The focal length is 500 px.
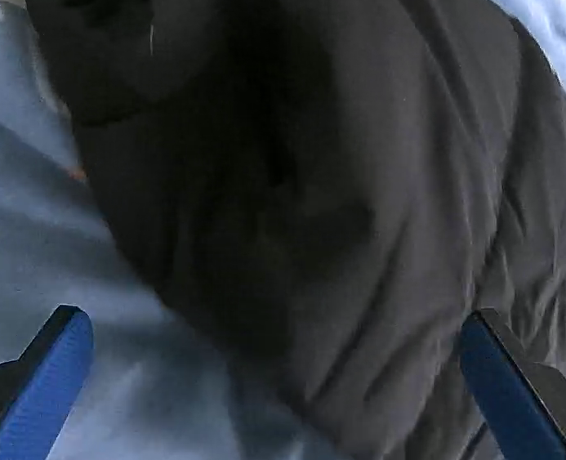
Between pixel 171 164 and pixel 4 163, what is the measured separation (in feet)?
0.134

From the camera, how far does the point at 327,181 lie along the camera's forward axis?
10.7 cm

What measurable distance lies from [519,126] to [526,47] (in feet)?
0.134

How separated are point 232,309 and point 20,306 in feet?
0.168

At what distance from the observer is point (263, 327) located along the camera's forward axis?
0.112m

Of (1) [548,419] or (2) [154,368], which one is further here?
(2) [154,368]

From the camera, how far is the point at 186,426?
0.128 metres

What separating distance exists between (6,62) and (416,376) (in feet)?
0.421

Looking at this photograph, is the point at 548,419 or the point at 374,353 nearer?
the point at 548,419

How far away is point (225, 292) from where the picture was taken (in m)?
0.115

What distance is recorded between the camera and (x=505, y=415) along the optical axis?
0.286 ft

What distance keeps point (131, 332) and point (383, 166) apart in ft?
0.243

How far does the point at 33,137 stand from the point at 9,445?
0.228 ft

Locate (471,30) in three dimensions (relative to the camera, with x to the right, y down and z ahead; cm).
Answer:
(6.1, -6.2, 14.2)

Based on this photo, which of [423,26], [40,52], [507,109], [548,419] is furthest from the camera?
[507,109]

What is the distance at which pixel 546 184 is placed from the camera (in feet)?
0.520

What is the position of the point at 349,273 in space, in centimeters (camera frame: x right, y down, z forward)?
(1.5, 1.0, 10.9)

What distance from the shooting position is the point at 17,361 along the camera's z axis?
0.084 metres

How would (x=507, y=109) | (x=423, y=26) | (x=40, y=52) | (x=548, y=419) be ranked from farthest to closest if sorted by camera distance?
(x=507, y=109) → (x=423, y=26) → (x=40, y=52) → (x=548, y=419)

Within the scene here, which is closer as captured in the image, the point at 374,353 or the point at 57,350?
the point at 57,350

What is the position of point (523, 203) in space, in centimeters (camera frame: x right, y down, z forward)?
(7.8, -0.7, 15.0)

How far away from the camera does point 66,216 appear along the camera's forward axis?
0.113 meters

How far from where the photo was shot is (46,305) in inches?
4.34
